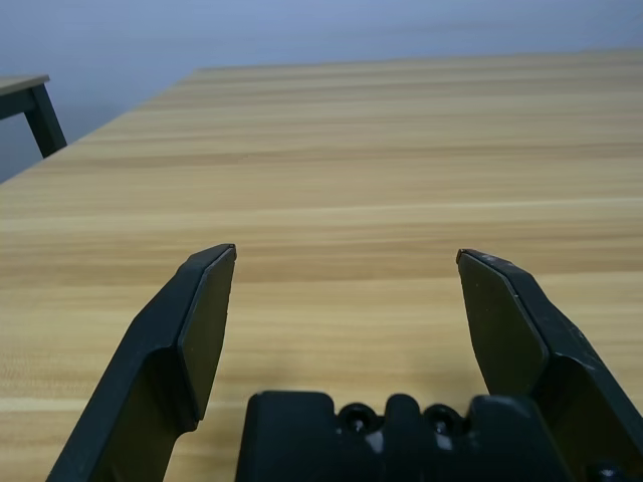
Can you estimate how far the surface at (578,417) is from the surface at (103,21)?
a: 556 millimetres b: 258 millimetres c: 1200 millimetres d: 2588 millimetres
c
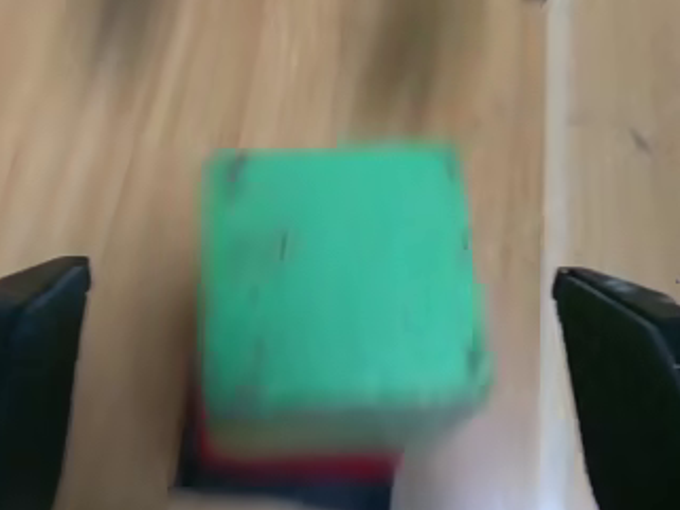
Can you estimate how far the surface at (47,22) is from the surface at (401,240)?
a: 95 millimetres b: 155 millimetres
b
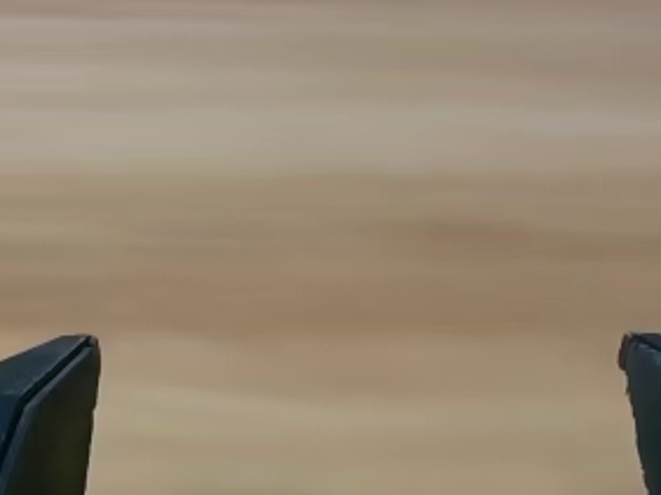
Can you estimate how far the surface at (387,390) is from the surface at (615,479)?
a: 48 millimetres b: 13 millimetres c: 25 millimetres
a
